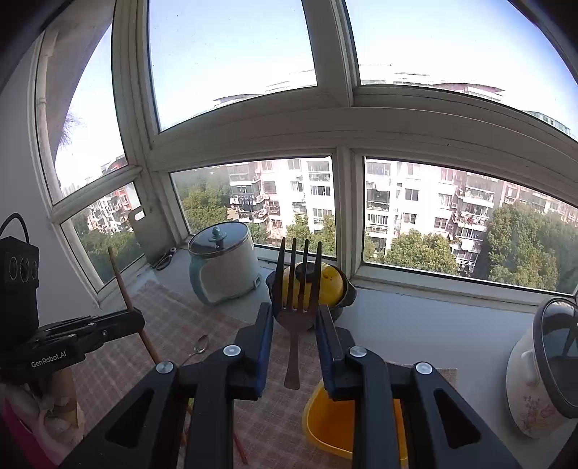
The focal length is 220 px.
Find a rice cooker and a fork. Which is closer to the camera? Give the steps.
Rice cooker: pixel (223, 271), depth ≈ 50.8 cm
Fork: pixel (298, 321), depth ≈ 12.1 cm
Comparison: 12.1 < 50.8
Closer: fork
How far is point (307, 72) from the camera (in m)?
0.338
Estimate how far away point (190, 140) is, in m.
0.530
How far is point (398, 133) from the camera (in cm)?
31.5
